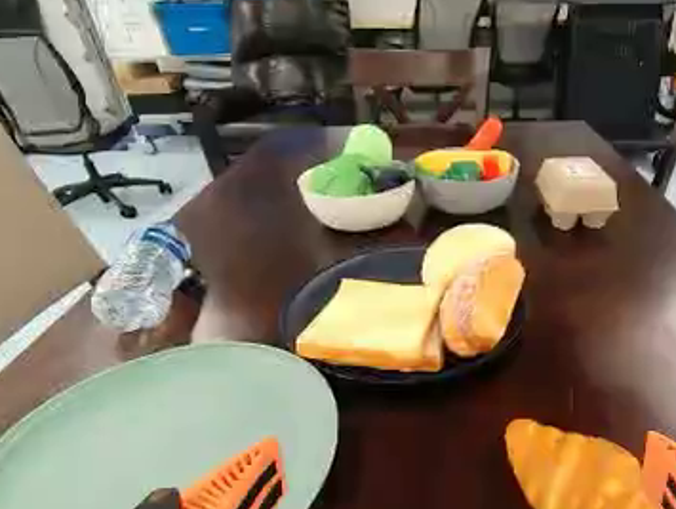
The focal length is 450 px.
Prompt: Estimate the camera's range to the spot at x=477, y=12.
Response: 3.06 m

Prompt: I want the one farther from the camera, the spot at x=139, y=412 or the spot at x=364, y=31.
Response: the spot at x=364, y=31

Prompt: Distance to the spot at x=343, y=20 exceeds distance to the spot at x=372, y=101 by how much?
Response: 1.73 m

Prompt: Between the spot at x=343, y=20 and the spot at x=372, y=101, how far is it?
Response: 1.97 m

Prompt: What's nearer the camera in this picture, the spot at x=526, y=20 or the spot at x=280, y=191?
Response: the spot at x=280, y=191

Prompt: how far is it the spot at x=139, y=412 to the spot at x=477, y=12
Response: 3.29 m

